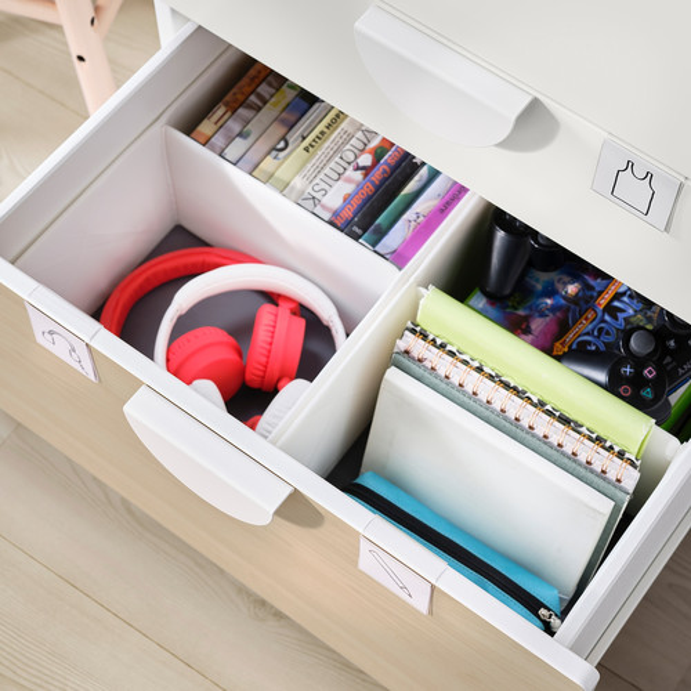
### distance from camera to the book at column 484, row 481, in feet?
Seen from the camera, the book at column 484, row 481 lies at a depth of 4.4ft.

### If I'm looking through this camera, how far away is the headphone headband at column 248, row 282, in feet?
From the viewpoint of this photo, the headphone headband at column 248, row 282 is 4.7ft away.

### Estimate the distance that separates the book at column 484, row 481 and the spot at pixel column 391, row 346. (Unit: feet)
The distance from the book at column 484, row 481 to the spot at pixel column 391, row 346 is 0.4ft.

